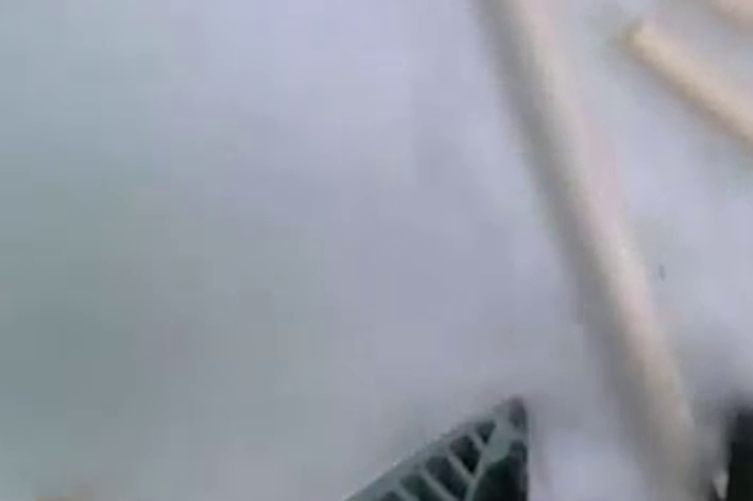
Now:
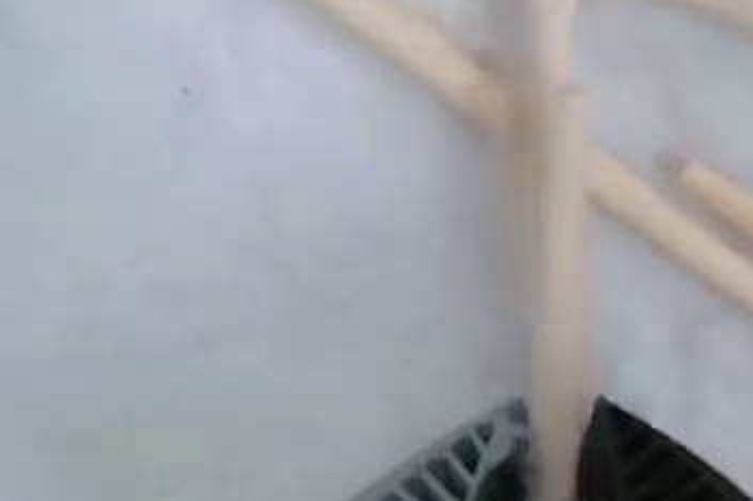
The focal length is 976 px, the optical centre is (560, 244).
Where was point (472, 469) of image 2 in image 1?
on the gripper
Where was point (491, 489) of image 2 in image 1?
on the gripper
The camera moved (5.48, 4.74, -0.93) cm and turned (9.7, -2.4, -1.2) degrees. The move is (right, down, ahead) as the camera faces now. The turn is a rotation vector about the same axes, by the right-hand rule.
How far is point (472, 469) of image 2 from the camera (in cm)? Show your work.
In image 1: it moves with the camera, so can't triangulate
Estimated depth ~ 12.4 cm
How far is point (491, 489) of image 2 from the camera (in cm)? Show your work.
In image 1: it moves with the camera, so can't triangulate
Estimated depth ~ 11.9 cm
